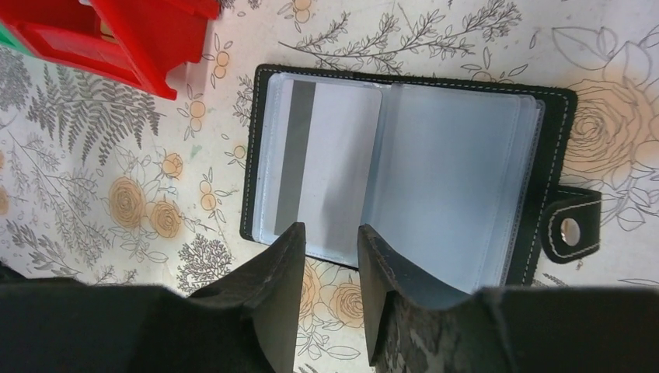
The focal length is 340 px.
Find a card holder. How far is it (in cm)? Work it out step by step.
Position in the image: (422, 157)
Opposite edges: (247, 169), (599, 197)
Size in pixels = sqrt((599 - 247)**2 + (197 - 169)**2) = 353 px
Actual size ~ 17.1 cm
Distance from the camera = focal length * actual size / size in pixels = 340 * 17.1 / 353 = 16.5 cm
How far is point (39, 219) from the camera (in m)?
0.30
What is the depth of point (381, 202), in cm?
17.0
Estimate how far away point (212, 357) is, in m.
0.05
